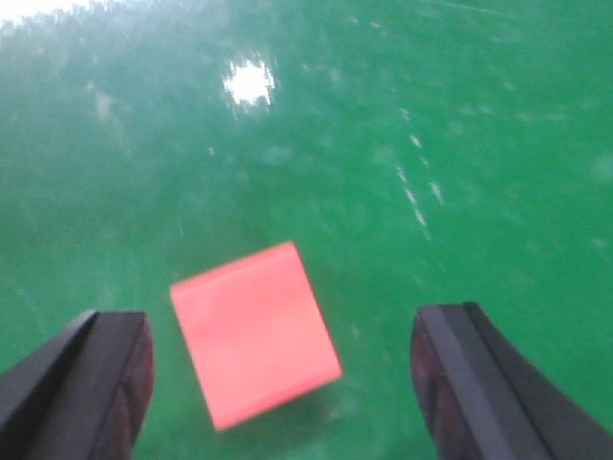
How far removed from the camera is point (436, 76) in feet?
0.678

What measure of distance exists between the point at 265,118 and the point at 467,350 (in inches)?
4.66

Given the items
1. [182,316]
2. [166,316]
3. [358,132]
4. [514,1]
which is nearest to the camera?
[182,316]

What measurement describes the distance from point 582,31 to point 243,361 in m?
0.186

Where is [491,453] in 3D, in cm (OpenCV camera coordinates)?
(2.7, 3.3, 8.5)

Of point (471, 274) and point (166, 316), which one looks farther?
point (471, 274)

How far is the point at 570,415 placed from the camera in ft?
0.273

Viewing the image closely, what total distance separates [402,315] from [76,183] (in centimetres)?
11.7

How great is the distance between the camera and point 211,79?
18.8cm

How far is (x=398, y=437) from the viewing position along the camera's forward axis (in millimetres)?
188

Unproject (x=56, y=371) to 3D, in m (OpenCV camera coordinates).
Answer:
(-0.040, 0.022, 0.088)

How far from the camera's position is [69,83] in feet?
0.586

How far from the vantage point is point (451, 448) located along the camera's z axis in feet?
0.304

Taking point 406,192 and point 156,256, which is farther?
point 406,192

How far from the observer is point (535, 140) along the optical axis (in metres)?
0.212

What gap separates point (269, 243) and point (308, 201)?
0.067 feet

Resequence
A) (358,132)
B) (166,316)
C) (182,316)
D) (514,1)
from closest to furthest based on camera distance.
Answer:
(182,316) < (166,316) < (358,132) < (514,1)

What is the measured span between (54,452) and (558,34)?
0.225 metres

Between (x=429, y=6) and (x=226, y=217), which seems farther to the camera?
(x=429, y=6)

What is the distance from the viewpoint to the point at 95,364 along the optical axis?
0.093 meters

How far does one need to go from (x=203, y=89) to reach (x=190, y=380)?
9.7 cm

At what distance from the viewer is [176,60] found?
0.187 metres

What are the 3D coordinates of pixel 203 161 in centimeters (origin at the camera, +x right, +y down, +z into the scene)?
(-3.5, -2.3, 18.5)
